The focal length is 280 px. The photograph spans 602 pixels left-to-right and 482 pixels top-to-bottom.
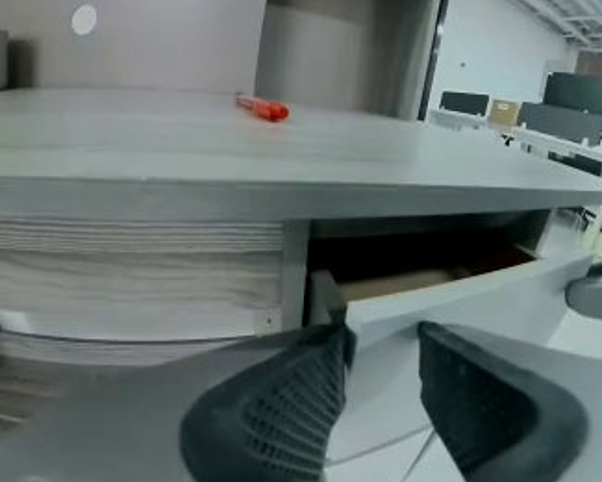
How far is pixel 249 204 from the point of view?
0.073 metres

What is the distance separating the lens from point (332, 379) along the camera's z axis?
0.352 ft

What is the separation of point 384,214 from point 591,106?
8.323 ft

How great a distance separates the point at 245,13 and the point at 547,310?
540 millimetres

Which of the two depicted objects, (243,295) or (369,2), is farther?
(369,2)

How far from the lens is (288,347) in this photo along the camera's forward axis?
3.85 inches

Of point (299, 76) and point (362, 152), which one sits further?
point (299, 76)

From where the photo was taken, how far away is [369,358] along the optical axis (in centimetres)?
11.3

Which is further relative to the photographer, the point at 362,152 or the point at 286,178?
the point at 362,152

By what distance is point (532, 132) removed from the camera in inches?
65.76

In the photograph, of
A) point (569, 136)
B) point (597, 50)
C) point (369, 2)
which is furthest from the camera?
point (597, 50)

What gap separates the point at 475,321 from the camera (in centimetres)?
11.5

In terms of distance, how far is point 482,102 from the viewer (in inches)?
86.13

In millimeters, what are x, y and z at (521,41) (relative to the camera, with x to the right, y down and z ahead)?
(3071, -2895, 2539)

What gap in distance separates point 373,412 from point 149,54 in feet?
1.774

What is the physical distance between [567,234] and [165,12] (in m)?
2.784

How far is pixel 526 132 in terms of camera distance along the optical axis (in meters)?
1.714

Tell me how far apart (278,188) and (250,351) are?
0.056 m

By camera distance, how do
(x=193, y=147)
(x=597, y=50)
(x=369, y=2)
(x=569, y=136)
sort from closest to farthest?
(x=193, y=147) < (x=369, y=2) < (x=569, y=136) < (x=597, y=50)

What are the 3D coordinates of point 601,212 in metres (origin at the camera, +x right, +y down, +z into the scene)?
(2.083, -0.111, 1.240)

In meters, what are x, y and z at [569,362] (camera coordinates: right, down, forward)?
(0.073, 0.040, 0.055)

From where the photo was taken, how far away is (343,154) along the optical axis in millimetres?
107

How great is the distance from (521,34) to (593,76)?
2496 mm
